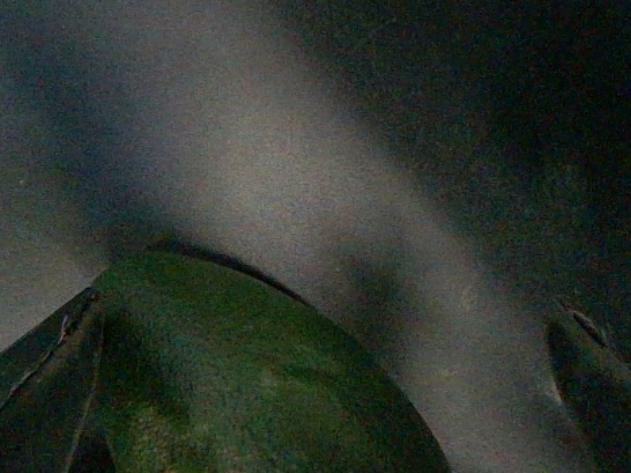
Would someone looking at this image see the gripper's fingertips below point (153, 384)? No.
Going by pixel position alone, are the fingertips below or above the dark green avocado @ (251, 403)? In the image, the fingertips are above the dark green avocado @ (251, 403).
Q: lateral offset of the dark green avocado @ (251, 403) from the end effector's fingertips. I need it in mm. Should be 12 mm to the left.
